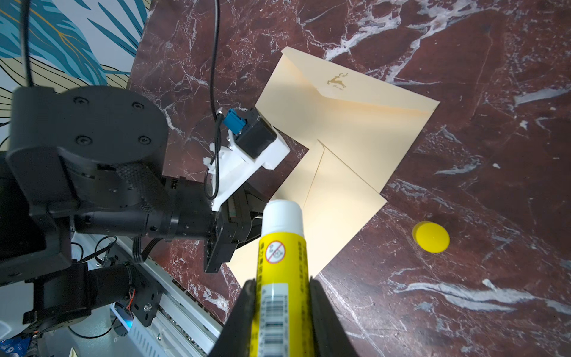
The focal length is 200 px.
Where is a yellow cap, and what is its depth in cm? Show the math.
Pixel: (431, 236)
Endpoints: (424, 249), (437, 224)
Size in the image = √((437 − 424)² + (249 − 224)²) = 28 px
Real size ≈ 2.5 cm
Depth = focal length × real size / size in the image = 200 × 2.5 / 28 = 17.9 cm
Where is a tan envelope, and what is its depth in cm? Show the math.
Pixel: (320, 101)
Endpoints: (277, 64), (409, 147)
Size in the image = √((409 − 277)² + (147 − 64)²) = 156 px
Real size ≈ 22.0 cm
Depth = focal length × real size / size in the image = 200 × 22.0 / 156 = 28.2 cm
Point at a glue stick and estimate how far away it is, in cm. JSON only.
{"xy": [282, 326], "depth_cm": 6.8}
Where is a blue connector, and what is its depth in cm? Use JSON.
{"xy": [235, 122], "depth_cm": 17.3}
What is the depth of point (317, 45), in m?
0.291
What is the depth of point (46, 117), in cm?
10.5
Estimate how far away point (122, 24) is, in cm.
54.0
